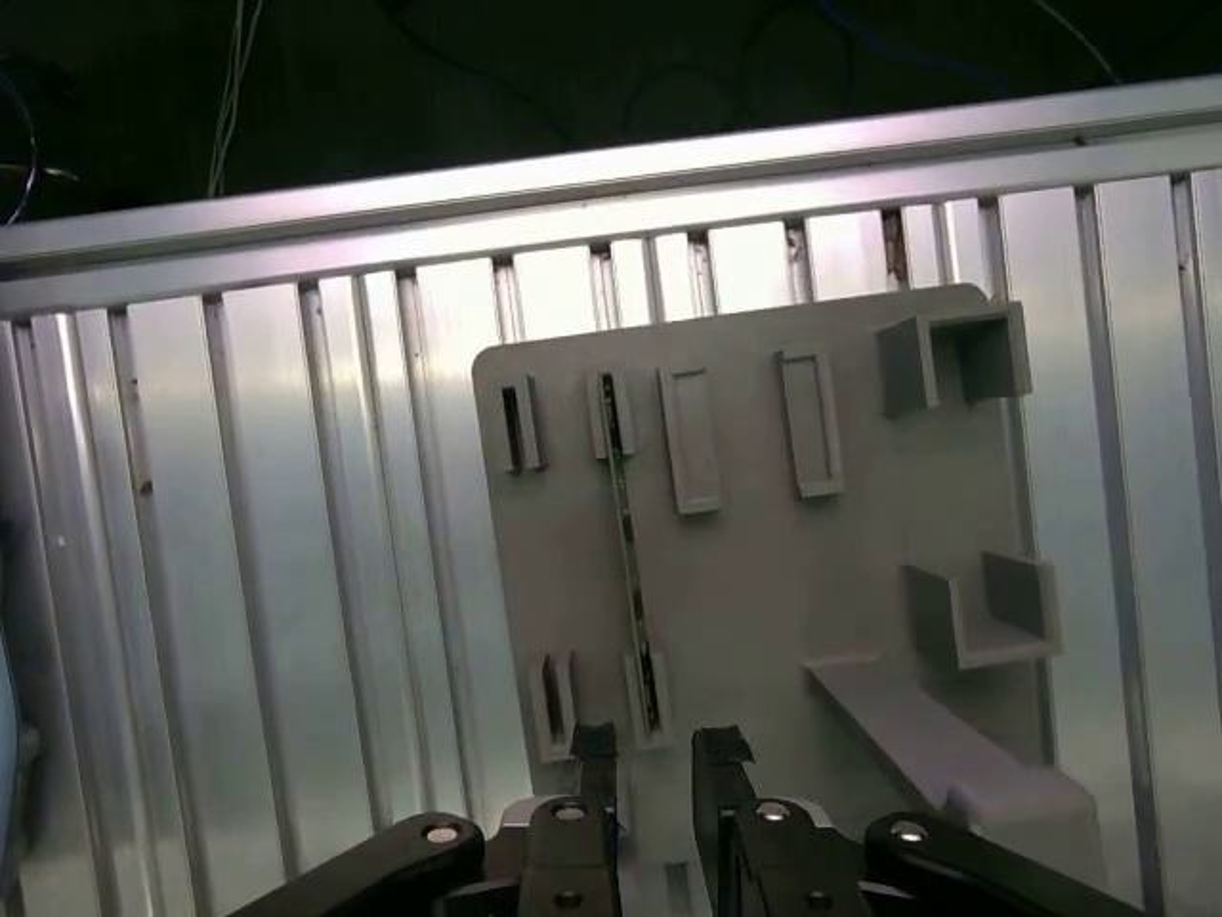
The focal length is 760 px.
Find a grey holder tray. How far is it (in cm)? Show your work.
Pixel: (816, 583)
Edges: (513, 653), (1052, 579)
Size in the image = √((1052 - 513)² + (653 - 579)²) = 544 px
True size ≈ 20.2 cm
Depth = focal length · true size / size in the image = 760 · 20.2 / 544 = 28.2 cm
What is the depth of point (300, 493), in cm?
30.9
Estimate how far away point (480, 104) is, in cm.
111.9
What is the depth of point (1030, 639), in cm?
26.8
